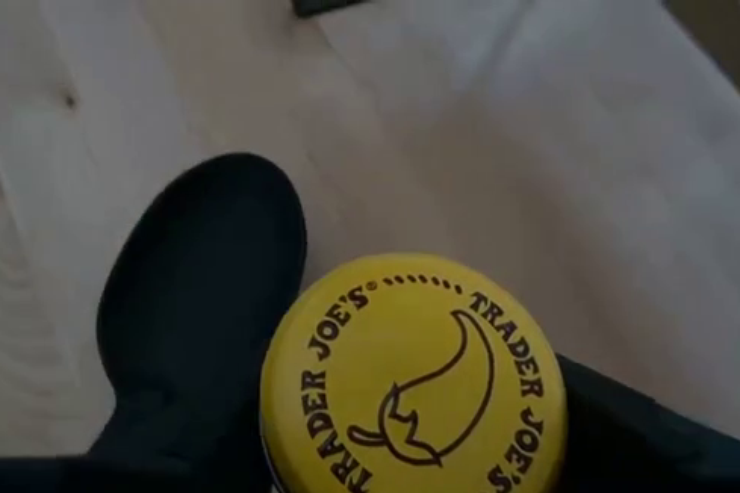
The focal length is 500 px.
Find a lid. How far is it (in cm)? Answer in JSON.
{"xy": [362, 327], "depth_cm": 8.4}
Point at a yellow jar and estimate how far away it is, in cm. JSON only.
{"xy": [410, 396], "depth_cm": 7.9}
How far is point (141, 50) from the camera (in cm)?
25.1
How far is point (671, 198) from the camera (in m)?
0.273
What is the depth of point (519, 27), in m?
0.302
